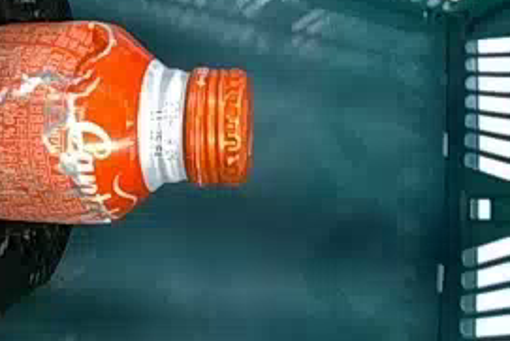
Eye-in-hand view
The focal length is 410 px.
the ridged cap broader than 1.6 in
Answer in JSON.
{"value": false}
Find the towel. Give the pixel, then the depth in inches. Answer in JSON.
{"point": null, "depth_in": null}
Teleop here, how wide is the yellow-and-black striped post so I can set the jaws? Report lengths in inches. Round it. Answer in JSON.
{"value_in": null}
